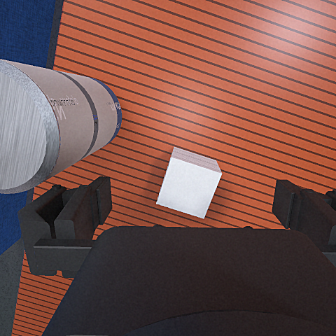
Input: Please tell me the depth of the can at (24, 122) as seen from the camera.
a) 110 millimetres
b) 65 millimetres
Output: a
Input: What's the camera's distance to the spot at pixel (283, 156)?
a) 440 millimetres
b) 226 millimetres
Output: b
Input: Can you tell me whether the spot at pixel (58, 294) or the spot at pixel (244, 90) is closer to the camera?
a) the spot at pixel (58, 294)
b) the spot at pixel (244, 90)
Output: b
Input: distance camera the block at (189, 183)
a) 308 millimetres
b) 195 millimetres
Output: b
